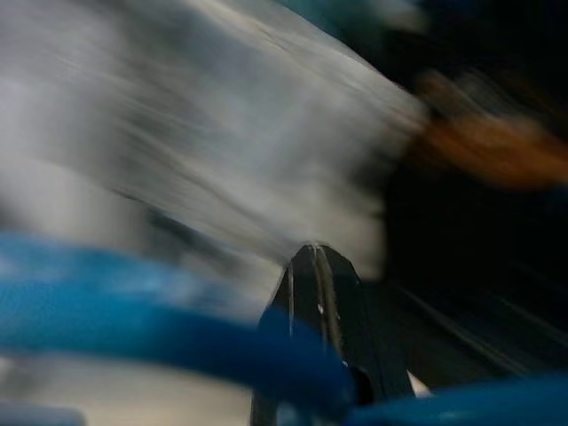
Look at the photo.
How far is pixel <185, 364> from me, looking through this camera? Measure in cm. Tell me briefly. The z-distance from the camera to pixel <185, 364> is 5.4 cm.
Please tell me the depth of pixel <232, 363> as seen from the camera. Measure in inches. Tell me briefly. Pixel <232, 363> appears at a camera distance of 2.1 in.
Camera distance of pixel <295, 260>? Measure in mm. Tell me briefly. Seen from the camera, pixel <295, 260> lies at a depth of 88 mm.
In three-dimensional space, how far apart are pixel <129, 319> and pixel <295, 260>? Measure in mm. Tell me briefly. distance from pixel <129, 319> to pixel <295, 260> is roughly 43 mm
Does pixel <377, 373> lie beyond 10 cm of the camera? no
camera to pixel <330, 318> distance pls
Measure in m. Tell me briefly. Pixel <330, 318> appears at a camera distance of 0.070 m.
